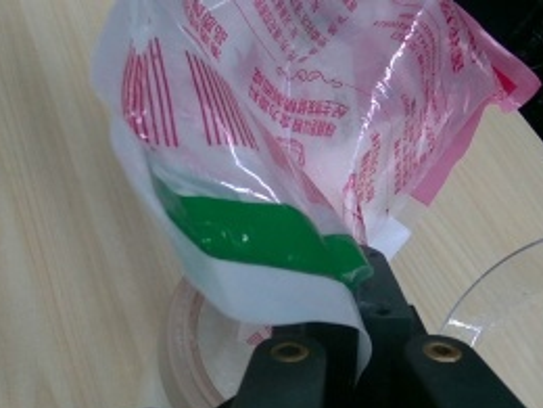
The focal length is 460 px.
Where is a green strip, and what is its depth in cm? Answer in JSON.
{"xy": [247, 233], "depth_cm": 8.8}
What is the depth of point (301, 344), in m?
0.08
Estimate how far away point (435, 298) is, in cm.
32.1
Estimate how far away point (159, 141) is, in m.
0.09
